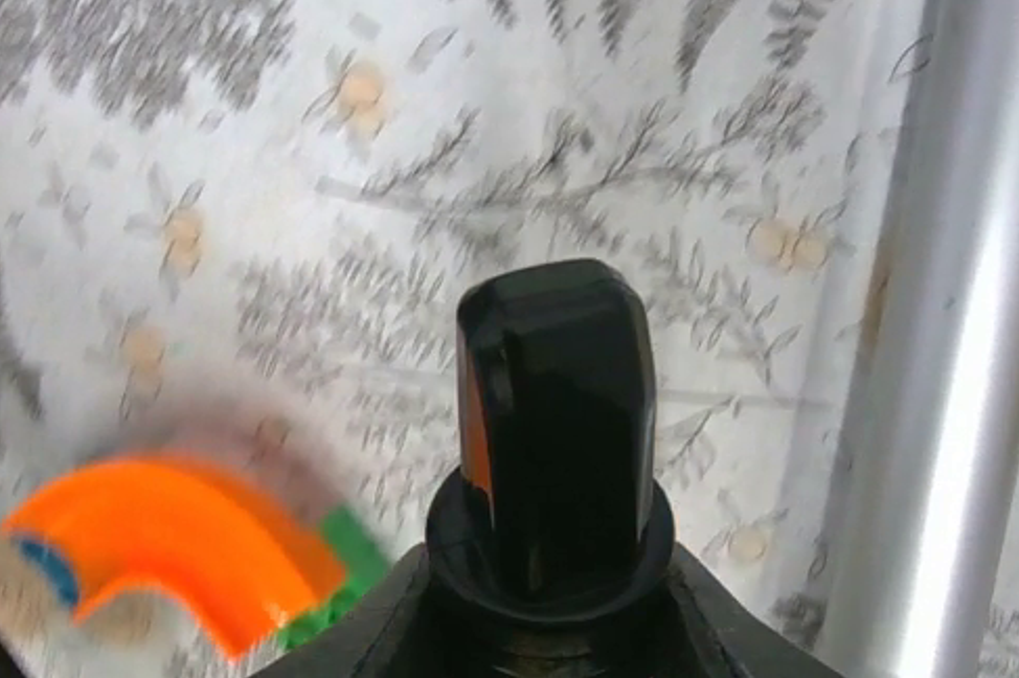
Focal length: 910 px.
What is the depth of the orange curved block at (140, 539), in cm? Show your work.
Physical size ≈ 8.3 cm
Opposite edges: (17, 508), (334, 589)
Apparent size = √((334 - 17)² + (589 - 508)²) = 327 px
Distance = focal length · physical size / apparent size = 910 · 8.3 / 327 = 23.1 cm
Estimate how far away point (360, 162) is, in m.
0.225
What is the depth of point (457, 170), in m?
0.221
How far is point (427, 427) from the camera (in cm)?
24.1
